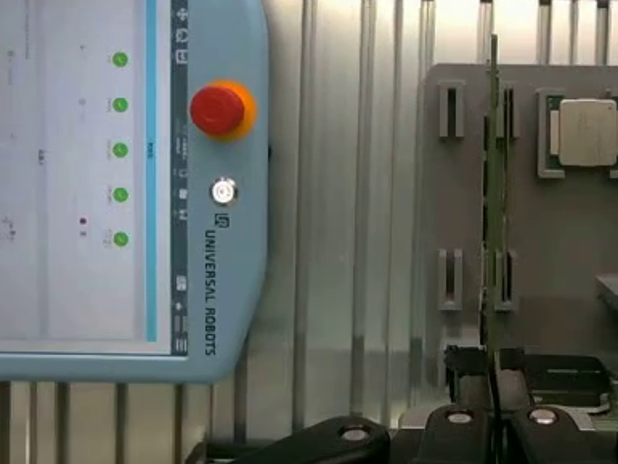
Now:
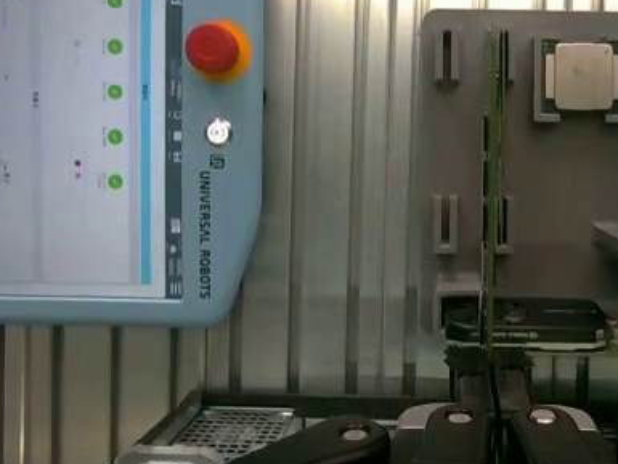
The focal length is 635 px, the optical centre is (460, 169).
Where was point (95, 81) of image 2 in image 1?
[100, 139]
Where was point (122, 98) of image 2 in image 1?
[128, 156]
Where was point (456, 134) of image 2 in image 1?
[461, 188]
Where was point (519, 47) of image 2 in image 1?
[523, 103]
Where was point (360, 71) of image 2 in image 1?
[364, 125]
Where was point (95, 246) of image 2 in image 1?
[100, 303]
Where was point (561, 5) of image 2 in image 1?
[565, 58]
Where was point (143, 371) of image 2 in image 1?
[148, 424]
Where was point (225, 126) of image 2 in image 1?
[230, 184]
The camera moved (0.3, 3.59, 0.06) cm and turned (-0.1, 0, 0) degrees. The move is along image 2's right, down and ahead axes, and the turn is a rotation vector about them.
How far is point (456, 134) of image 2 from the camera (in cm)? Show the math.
Match in image 1: (461, 188)
Lens distortion: small
Without the rotation = (461, 188) rotated by (0.1, 0, 0) degrees = (461, 187)
Parallax in y = 187 - 134 = 53 px
Pixels from centre = 187 - 169 = 18 px
Depth = (focal length · move down - pixels from centre · move ahead) / parallax = (635 · 3.59 - 18 · 0.06) / 53 = (2279.65 - 1.08) / 53 = 2278.57 / 53 = 43.0 cm
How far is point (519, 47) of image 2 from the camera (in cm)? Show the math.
Match in image 1: (523, 103)
Lens distortion: small
Without the rotation = (523, 103) rotated by (0.1, 0, 0) degrees = (523, 102)
Parallax in y = 102 - 47 = 55 px
Pixels from centre = 102 - 169 = -67 px
Depth = (focal length · move down - pixels from centre · move ahead) / parallax = (635 · 3.59 - (-67) · 0.06) / 55 = (2279.65 - (-4.02)) / 55 = 2283.67 / 55 = 41.5 cm
